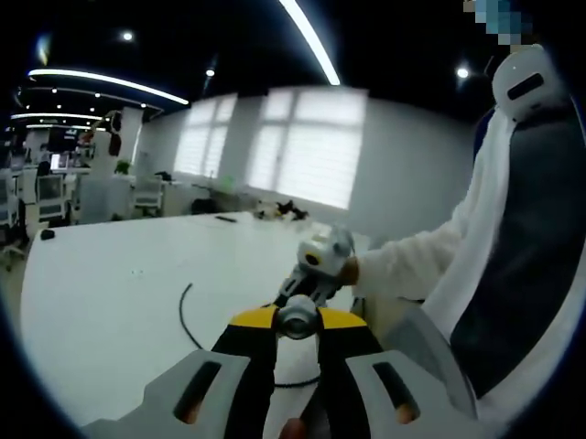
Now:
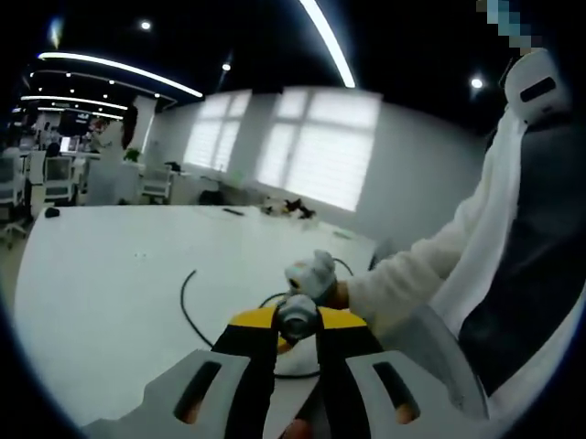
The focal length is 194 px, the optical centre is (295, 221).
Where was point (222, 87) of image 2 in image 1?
[207, 92]
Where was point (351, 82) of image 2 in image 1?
[335, 80]
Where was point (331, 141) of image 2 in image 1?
[320, 140]
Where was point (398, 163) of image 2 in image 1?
[388, 157]
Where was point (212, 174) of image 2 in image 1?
[203, 181]
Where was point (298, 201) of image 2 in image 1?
[290, 203]
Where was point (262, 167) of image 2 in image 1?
[252, 171]
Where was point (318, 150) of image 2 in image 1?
[306, 150]
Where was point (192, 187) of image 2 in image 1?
[184, 196]
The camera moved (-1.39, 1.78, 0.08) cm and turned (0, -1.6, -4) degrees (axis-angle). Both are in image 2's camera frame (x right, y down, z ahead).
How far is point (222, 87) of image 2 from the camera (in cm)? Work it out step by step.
Match in image 1: (207, 92)
Lens distortion: too large to triangulate
Estimated depth ~ 320.8 cm
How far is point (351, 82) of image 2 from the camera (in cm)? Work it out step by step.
Match in image 1: (335, 80)
Lens distortion: too large to triangulate
Estimated depth ~ 191.5 cm
